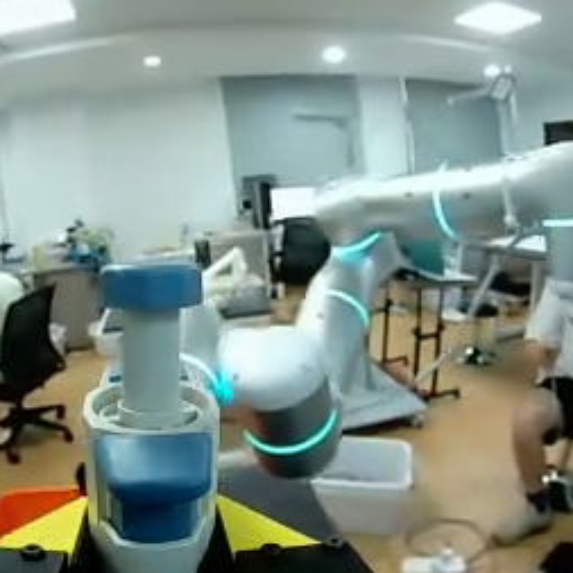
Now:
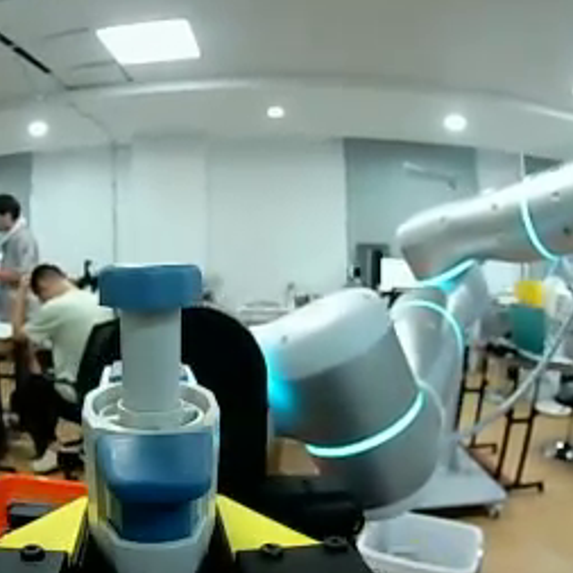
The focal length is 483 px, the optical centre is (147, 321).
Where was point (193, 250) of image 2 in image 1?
[82, 207]
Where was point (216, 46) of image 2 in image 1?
[91, 8]
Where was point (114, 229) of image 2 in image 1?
[0, 197]
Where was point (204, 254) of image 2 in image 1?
[93, 209]
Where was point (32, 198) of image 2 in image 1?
out of view
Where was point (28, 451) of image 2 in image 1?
out of view
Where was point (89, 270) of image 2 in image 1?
out of view
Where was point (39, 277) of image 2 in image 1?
out of view
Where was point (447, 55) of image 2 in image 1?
out of view
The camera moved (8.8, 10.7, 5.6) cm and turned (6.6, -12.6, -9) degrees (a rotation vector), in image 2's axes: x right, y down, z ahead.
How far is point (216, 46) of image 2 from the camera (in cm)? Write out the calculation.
Same point in image 1: (91, 8)
Lens distortion: too large to triangulate
Depth by eye ~ 295.2 cm
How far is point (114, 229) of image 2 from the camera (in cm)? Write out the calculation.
Same point in image 1: (0, 197)
Lens distortion: too large to triangulate
Depth by eye ~ 554.2 cm
